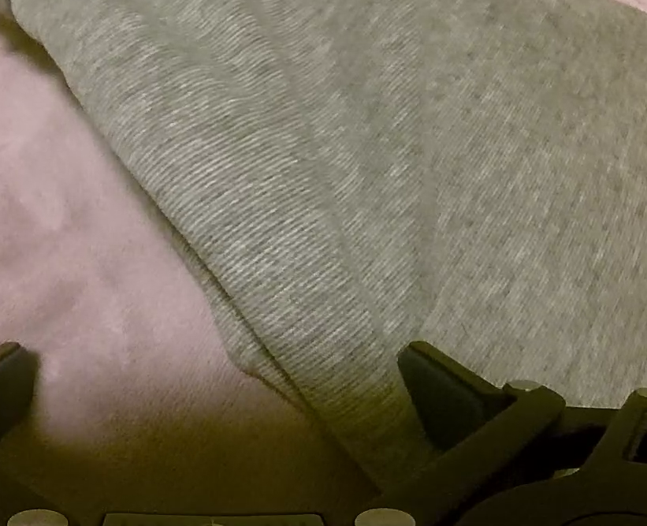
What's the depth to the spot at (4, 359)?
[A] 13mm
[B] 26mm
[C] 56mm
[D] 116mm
D
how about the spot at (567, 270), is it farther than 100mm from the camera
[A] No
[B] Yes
B
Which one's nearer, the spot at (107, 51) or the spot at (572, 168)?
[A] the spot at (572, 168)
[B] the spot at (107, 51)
B
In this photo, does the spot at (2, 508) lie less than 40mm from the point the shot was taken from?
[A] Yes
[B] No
B
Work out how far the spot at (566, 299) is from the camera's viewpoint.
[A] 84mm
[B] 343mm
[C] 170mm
C
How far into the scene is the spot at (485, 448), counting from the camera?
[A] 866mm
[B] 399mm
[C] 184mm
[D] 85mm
D
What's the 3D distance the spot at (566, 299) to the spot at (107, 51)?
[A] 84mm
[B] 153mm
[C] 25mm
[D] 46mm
B
